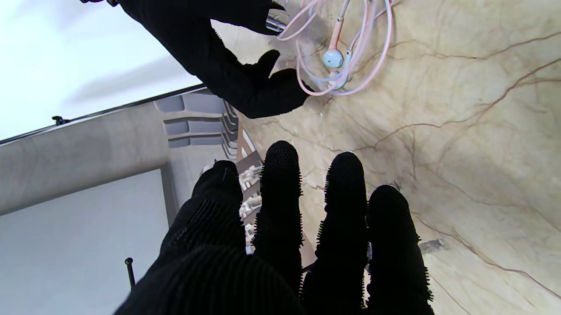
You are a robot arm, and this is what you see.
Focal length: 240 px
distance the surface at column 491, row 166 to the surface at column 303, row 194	14 in.
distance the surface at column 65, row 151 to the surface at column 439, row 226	42 in.
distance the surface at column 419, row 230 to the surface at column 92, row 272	27 in.
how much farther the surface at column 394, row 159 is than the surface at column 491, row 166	3 in.
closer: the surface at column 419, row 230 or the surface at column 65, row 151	The surface at column 419, row 230.
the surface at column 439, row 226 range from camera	7 in.
